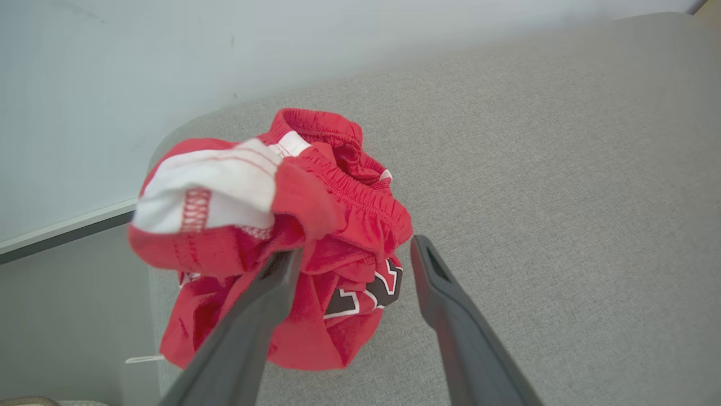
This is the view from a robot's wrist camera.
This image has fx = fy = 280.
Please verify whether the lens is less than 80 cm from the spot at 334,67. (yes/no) Yes.
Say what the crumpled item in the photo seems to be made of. soft fabric
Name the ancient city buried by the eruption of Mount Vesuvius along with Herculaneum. Pompeii
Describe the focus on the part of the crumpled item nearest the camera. slightly blurry
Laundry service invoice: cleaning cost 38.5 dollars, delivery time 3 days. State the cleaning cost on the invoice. 38.5 dollars
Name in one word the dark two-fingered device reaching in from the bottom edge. gripper
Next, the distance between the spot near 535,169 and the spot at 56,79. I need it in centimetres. About 61.4 cm.
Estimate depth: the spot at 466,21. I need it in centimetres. About 43.4 cm.
